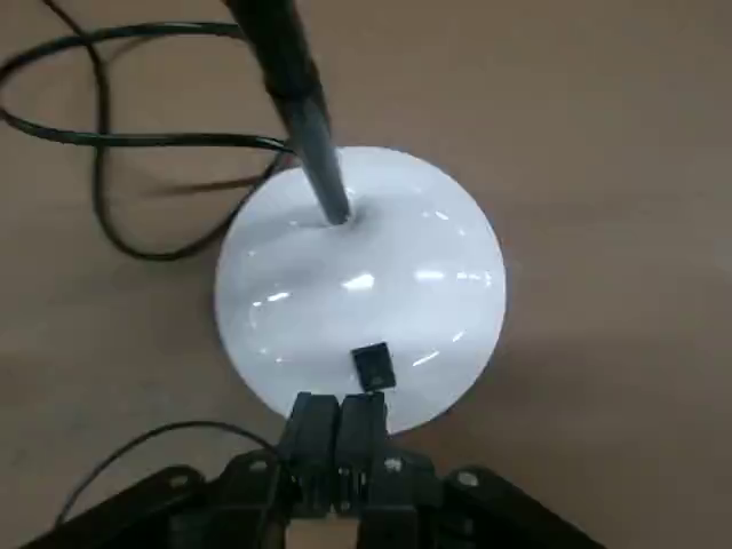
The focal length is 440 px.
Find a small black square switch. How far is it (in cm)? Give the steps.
Location: (372, 366)
Edge pixels: (357, 372), (392, 363)
Size in the image = sqrt((392 - 357)**2 + (372 - 363)**2) = 36 px
Real size ~ 1.5 cm
Depth = focal length * real size / size in the image = 440 * 1.5 / 36 = 18.3 cm
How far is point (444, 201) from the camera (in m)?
0.214
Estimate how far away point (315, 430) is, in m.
0.118
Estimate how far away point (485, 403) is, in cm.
21.2
